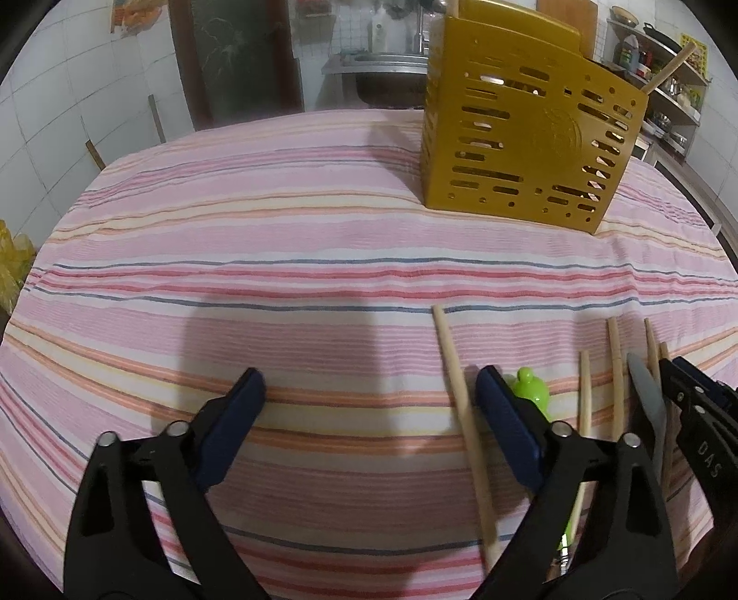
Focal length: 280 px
nearer the camera, pixel (229, 311) or pixel (282, 237):
pixel (229, 311)
farthest of pixel (275, 484) and pixel (386, 338):
pixel (386, 338)
farther item, pixel (549, 332) vs pixel (321, 100):
pixel (321, 100)
spatial distance pixel (229, 311) to pixel (282, 237):
5.7 cm
depth of pixel (417, 345):
12.4 cm
pixel (275, 484)–pixel (321, 100) distance:
155.7 cm
